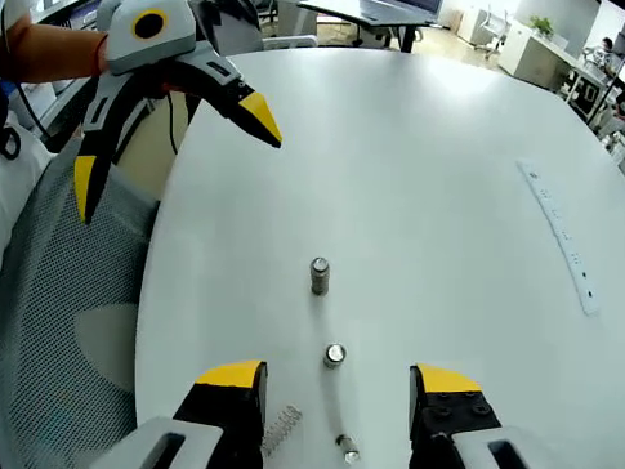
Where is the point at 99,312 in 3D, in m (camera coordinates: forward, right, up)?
(0.228, -0.239, -0.085)

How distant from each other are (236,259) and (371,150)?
0.237m

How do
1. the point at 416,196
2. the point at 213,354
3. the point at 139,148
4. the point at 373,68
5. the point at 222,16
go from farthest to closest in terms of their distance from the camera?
the point at 139,148
the point at 222,16
the point at 373,68
the point at 416,196
the point at 213,354

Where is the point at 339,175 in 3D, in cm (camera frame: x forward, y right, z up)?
(34.3, 3.4, 7.5)

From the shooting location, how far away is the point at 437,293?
0.853 feet

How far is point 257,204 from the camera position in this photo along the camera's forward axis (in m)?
0.319

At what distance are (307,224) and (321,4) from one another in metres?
0.719

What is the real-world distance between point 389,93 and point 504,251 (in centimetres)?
35.8

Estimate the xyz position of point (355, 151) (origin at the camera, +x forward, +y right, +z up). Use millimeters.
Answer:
(368, 59, 117)

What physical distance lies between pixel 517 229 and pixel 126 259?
514 mm

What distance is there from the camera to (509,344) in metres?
0.223

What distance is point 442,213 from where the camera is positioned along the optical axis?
1.027ft

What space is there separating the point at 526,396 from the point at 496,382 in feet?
0.167

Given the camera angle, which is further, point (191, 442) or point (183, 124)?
point (183, 124)

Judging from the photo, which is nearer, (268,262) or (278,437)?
(278,437)

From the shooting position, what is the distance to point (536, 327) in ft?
0.752

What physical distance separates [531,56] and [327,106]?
376.7 cm

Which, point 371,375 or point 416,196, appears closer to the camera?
point 371,375

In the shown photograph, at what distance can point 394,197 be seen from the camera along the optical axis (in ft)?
1.066

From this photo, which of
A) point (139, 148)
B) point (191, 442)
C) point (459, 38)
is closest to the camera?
point (191, 442)

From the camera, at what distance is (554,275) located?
263 mm

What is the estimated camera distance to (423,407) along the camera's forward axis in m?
0.070

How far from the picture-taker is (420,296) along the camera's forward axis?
258 mm
